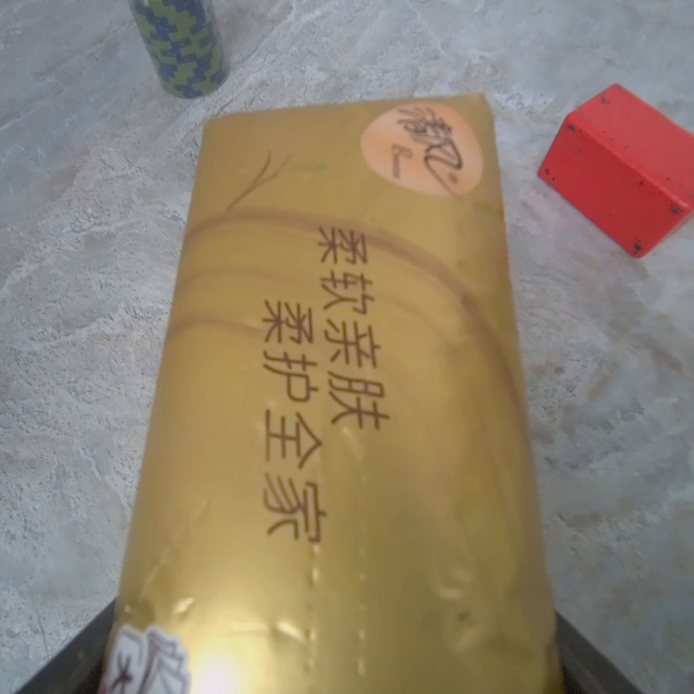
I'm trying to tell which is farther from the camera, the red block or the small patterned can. Looks like the small patterned can.
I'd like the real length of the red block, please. Around 58 mm, longest side.
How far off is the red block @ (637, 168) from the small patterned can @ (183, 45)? 222 mm
